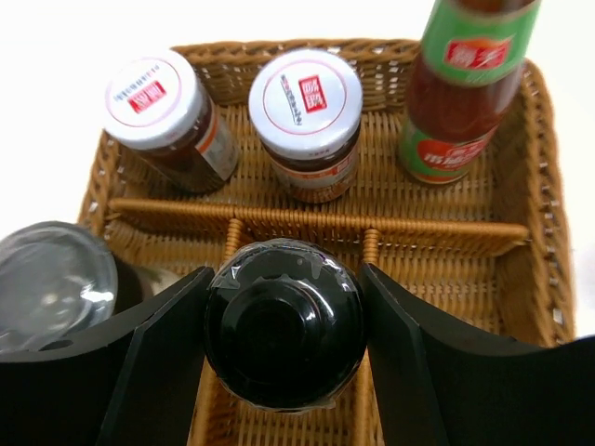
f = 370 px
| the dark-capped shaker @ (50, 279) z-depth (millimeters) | 139 |
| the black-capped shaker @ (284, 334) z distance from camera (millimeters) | 106 |
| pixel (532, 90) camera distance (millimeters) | 223 |
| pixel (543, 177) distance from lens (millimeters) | 208 |
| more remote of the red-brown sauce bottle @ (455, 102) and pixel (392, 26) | pixel (392, 26) |
